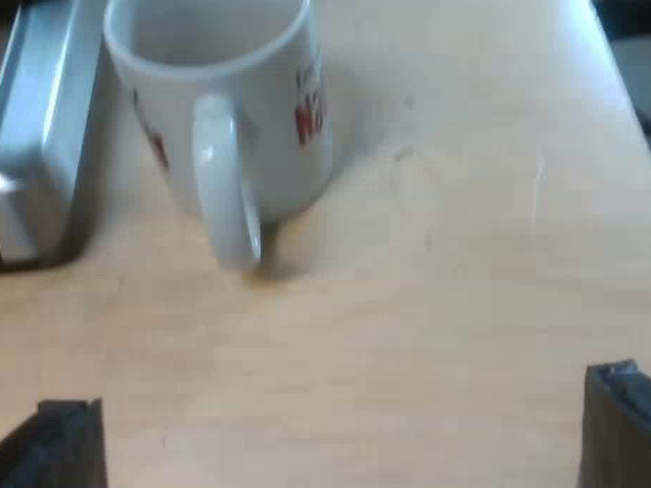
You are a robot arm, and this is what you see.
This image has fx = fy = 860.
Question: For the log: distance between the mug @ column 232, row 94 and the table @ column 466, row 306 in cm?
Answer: around 12.6 centimeters

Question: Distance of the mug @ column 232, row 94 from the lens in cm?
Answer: around 32.1 centimeters

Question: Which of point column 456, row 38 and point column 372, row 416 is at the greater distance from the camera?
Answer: point column 456, row 38

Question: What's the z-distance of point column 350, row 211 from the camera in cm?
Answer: around 38.8 centimeters

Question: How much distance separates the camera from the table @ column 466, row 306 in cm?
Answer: around 35.0 centimeters

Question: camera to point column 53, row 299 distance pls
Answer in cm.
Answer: around 37.3 centimeters

